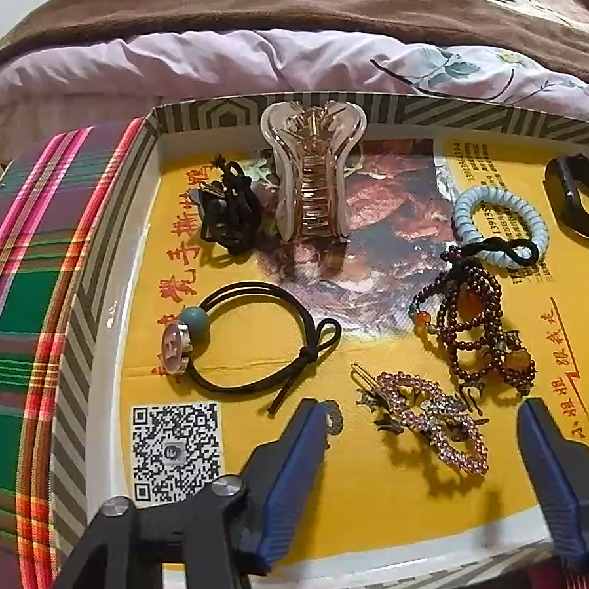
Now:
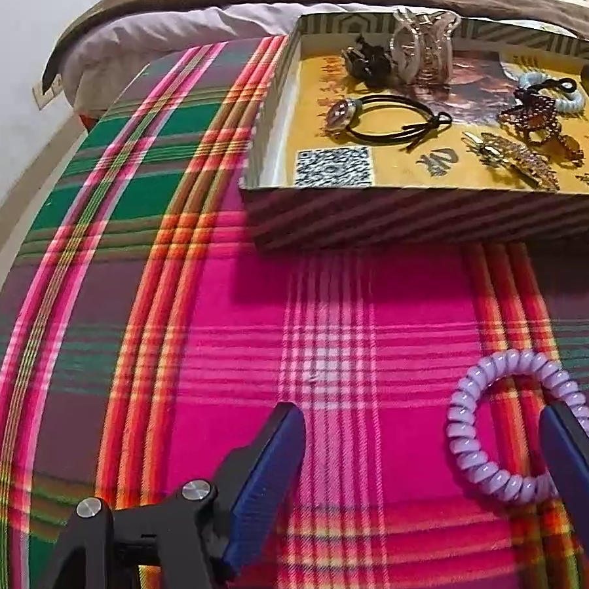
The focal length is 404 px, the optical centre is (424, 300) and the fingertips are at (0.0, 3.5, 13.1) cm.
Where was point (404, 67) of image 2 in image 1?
[279, 215]
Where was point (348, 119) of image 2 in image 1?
[186, 356]
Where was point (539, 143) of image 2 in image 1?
[469, 365]
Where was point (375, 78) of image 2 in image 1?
[236, 238]
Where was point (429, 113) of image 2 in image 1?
[307, 323]
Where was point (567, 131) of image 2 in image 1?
[517, 321]
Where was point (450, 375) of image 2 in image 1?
out of view
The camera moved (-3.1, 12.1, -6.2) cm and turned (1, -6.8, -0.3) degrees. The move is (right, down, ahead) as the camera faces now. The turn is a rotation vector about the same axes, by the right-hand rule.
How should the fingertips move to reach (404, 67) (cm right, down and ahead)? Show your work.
Match in image 1: (279, 215)
Lens distortion: too large to triangulate
Depth by eye ≈ 23.6 cm
Right of the camera ≈ -1.3 cm
Down from the camera ≈ -15.5 cm
From the fingertips = (right, down, depth) - fingertips = (-1.3, -15.5, 23.6) - (0.0, 3.5, 13.1) = (-1.3, -19.0, 10.5) cm
If I closed now, would that point be between the fingertips? no
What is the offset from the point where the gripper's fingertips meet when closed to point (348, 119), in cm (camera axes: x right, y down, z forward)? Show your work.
Match in image 1: (186, 356)
Lens distortion: too large to triangulate
Depth by eye ≈ 19.7 cm
Right of the camera ≈ -4.0 cm
Down from the camera ≈ -9.7 cm
From the fingertips = (right, down, depth) - fingertips = (-4.0, -9.7, 19.7) - (0.0, 3.5, 13.1) = (-4.0, -13.2, 6.6) cm
If I closed now, would that point be between the fingertips? no
